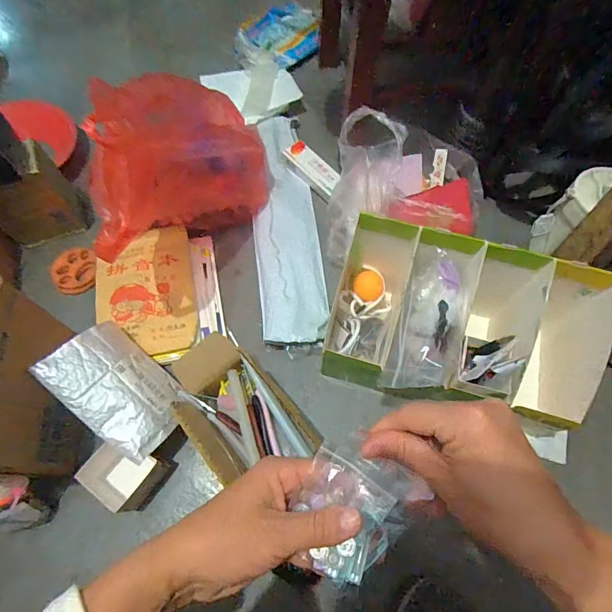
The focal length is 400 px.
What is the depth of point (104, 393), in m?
0.432
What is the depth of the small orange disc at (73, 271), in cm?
57.9
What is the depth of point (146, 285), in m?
0.539
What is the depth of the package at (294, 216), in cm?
60.7
